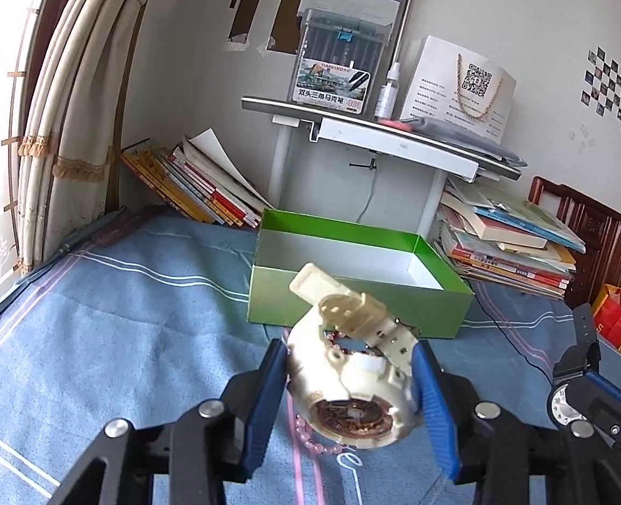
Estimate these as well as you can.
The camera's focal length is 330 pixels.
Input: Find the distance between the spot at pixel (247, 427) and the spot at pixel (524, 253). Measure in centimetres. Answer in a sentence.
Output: The 3D distance between the spot at pixel (247, 427) and the spot at pixel (524, 253) comes to 63.8 centimetres.
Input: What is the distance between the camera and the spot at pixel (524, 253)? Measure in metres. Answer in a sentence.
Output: The distance from the camera to the spot at pixel (524, 253) is 0.543 metres.
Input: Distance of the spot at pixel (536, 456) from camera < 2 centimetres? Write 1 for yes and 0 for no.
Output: 0
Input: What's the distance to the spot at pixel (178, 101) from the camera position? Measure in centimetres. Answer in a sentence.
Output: Relative to the camera, the spot at pixel (178, 101) sits at a depth of 63.6 centimetres.
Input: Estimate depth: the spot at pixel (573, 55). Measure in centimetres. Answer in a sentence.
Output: Relative to the camera, the spot at pixel (573, 55) sits at a depth of 60.2 centimetres.
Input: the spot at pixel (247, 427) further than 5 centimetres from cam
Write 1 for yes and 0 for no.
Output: 1
